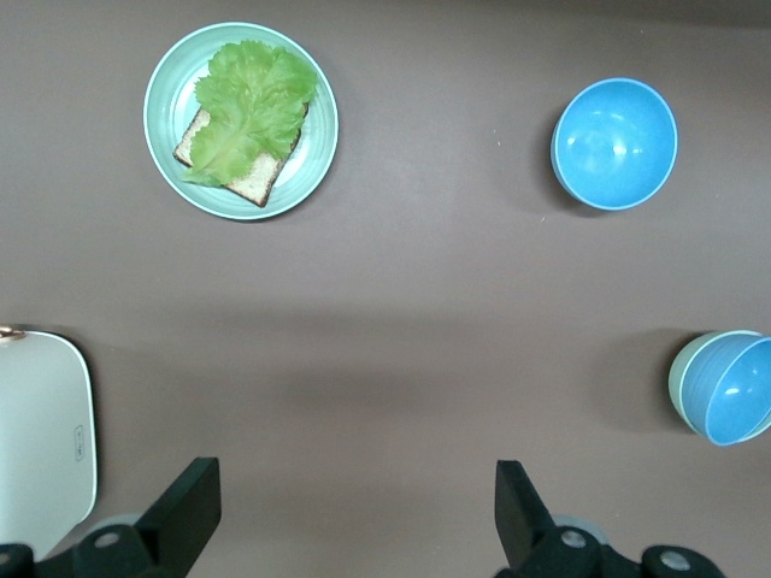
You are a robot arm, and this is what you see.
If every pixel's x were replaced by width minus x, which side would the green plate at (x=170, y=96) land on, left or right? Right.
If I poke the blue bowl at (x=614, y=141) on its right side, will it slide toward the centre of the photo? Yes.
